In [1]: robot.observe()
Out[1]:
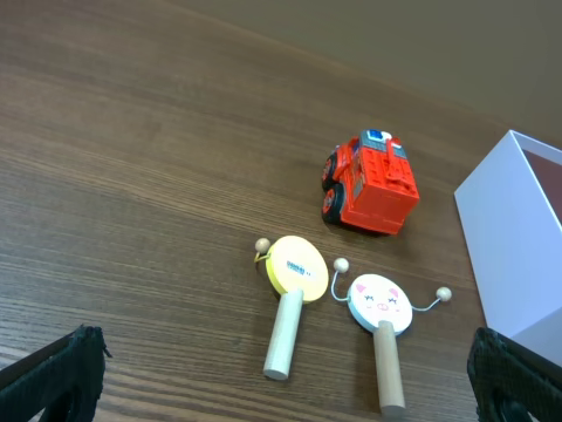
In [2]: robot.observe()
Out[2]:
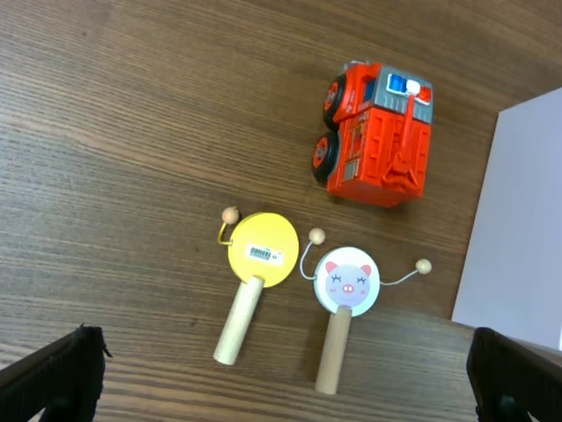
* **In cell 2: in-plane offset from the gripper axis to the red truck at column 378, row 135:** right: 5.4 cm and up: 1.3 cm
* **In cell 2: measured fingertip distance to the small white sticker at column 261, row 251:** 15.7 cm
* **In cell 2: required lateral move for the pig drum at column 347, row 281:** right
